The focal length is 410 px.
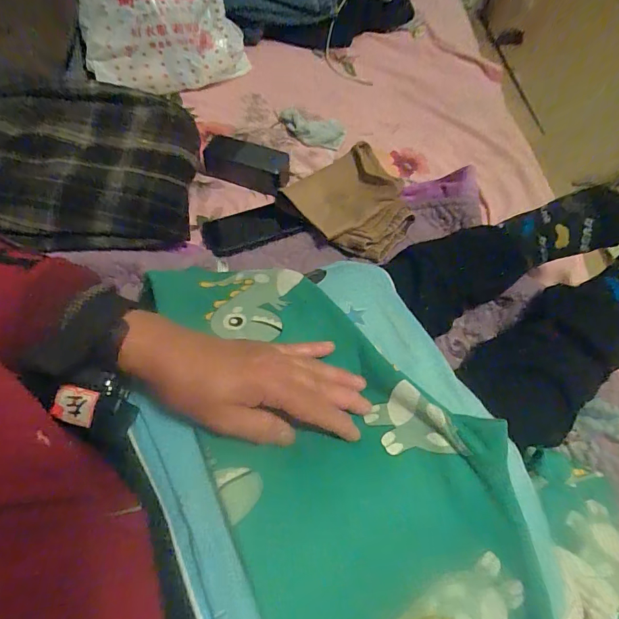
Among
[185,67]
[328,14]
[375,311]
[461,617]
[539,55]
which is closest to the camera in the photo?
[461,617]

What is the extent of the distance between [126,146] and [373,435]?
480mm

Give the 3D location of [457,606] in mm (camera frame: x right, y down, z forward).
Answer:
(96, 191, 265)

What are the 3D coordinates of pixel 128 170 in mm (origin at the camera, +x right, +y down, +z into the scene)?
(-228, -175, 519)

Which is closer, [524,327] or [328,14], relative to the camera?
[524,327]

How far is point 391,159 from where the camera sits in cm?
69.7

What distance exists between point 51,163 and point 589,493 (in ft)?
2.209

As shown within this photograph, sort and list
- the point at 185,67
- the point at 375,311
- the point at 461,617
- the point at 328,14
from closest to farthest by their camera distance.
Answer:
1. the point at 461,617
2. the point at 375,311
3. the point at 185,67
4. the point at 328,14

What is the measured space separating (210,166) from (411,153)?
1.093 feet

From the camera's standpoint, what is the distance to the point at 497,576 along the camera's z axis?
0.912 ft

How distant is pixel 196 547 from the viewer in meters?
0.273

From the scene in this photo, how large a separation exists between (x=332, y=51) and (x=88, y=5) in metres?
0.465

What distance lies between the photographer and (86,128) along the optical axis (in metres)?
0.538

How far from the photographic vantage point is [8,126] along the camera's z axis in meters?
0.522

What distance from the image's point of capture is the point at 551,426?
0.437m

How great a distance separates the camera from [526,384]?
454 millimetres

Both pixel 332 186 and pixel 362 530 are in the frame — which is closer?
pixel 362 530

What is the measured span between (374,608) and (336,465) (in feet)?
0.279

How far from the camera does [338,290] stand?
39.2 centimetres

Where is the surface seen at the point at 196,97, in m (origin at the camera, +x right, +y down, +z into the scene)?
(-0.212, -0.398, 0.773)

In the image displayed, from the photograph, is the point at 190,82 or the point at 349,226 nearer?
the point at 349,226

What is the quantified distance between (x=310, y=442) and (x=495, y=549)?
0.144 metres

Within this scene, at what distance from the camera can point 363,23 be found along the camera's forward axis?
97.6 cm
